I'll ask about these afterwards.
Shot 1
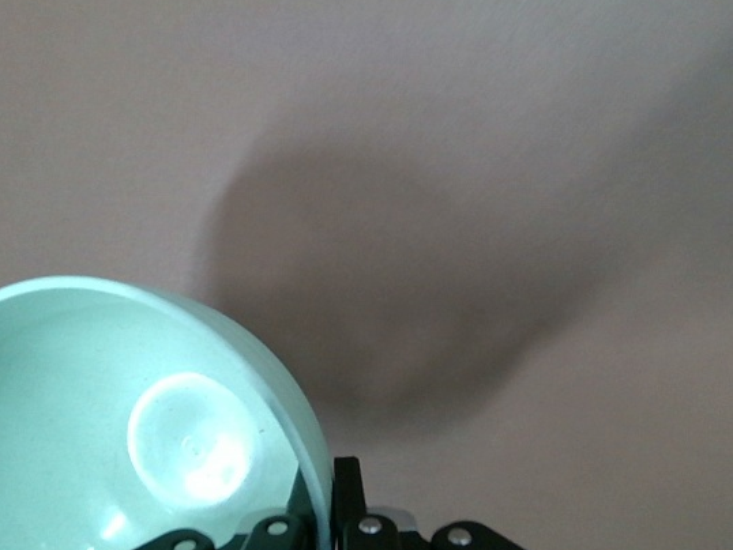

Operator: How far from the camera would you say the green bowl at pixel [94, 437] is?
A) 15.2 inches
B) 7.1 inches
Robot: B
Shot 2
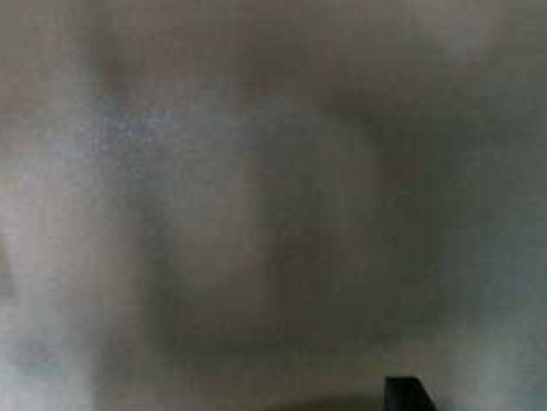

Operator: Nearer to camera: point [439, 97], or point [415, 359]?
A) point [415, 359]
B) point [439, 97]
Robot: B
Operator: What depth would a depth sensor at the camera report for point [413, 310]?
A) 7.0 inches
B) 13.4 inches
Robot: A
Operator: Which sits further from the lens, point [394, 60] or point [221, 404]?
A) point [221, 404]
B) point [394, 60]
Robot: A
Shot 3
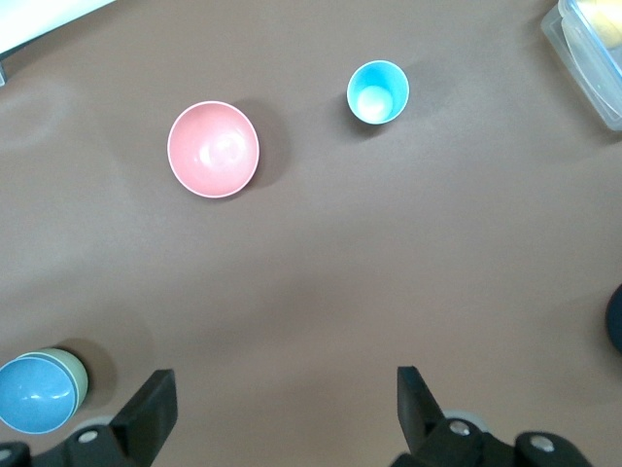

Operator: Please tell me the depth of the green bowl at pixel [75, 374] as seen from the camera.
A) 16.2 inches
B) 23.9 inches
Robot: B
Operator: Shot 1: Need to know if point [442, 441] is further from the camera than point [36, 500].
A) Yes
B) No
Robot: A
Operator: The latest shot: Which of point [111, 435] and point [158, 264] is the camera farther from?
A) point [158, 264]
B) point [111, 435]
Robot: A
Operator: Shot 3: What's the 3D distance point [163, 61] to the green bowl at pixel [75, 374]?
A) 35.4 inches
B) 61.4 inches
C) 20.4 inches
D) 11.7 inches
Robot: C
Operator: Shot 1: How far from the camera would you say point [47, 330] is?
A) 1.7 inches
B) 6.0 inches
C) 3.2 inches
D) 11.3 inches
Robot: B
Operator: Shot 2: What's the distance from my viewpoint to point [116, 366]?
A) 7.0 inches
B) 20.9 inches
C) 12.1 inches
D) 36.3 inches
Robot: A
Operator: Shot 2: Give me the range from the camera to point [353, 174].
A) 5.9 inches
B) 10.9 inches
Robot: A
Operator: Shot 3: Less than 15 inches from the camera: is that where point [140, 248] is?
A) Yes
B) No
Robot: B
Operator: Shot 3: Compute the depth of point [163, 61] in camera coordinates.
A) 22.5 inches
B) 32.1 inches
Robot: A
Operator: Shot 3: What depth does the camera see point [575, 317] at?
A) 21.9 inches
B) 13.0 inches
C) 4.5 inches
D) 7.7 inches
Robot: A
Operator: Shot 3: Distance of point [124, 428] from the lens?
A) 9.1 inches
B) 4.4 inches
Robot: B
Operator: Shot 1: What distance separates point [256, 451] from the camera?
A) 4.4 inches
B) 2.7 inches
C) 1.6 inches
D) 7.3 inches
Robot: D
